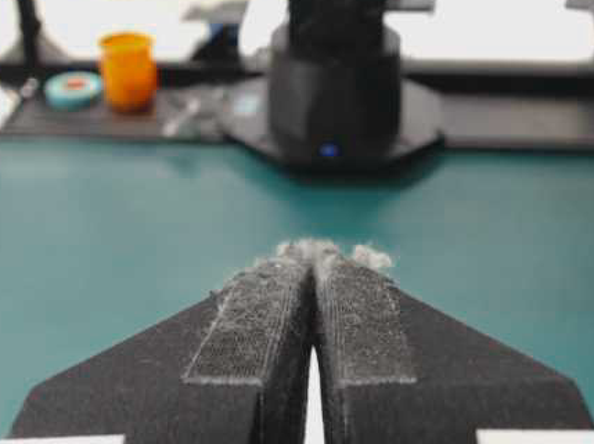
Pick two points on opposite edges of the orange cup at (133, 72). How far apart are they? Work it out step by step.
Actual size: about 5.5 cm
Endpoints: (101, 74), (155, 71)
Size in pixels = sqrt((155 - 101)^2 + (74 - 71)^2) = 54 px
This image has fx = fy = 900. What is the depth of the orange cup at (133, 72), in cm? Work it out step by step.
Depth = focal length * actual size / size in pixels = 900 * 5.5 / 54 = 91.7 cm
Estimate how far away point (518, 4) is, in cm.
128.7
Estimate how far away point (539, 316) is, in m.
0.633
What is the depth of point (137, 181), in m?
0.784
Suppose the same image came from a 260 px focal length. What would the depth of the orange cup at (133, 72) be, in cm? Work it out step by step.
Depth = focal length * actual size / size in pixels = 260 * 5.5 / 54 = 26.5 cm
